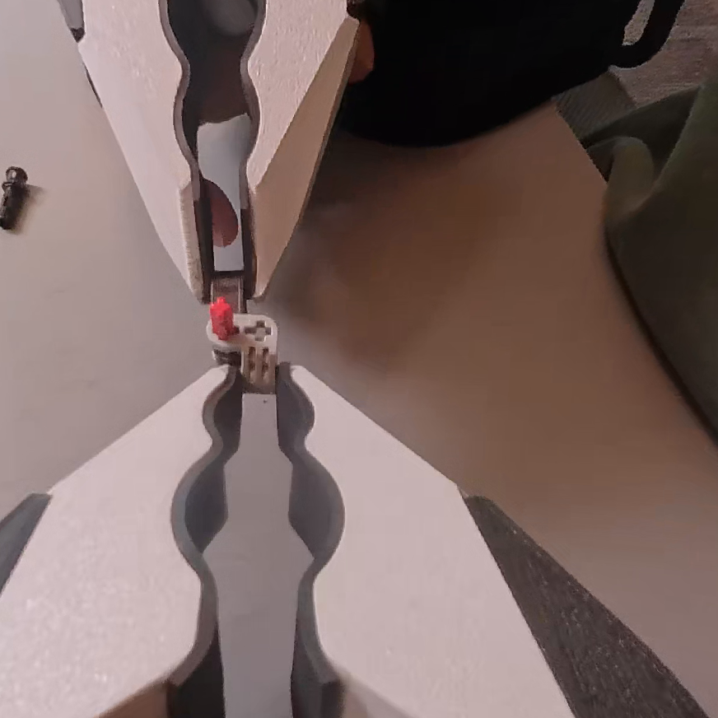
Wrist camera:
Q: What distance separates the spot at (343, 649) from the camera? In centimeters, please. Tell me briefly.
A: The spot at (343, 649) has a depth from the camera of 7.1 cm.
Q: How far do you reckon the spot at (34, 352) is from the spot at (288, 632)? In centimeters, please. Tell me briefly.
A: The distance separating the spot at (34, 352) and the spot at (288, 632) is roughly 11.3 cm.
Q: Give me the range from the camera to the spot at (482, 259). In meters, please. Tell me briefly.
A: The spot at (482, 259) lies at roughly 0.256 m from the camera.
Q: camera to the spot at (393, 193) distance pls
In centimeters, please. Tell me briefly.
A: In this image, the depth of the spot at (393, 193) is roughly 26.9 cm.
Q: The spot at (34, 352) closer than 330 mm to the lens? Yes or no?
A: Yes
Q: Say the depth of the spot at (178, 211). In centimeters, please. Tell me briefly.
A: In camera coordinates, the spot at (178, 211) has a depth of 14.9 cm.
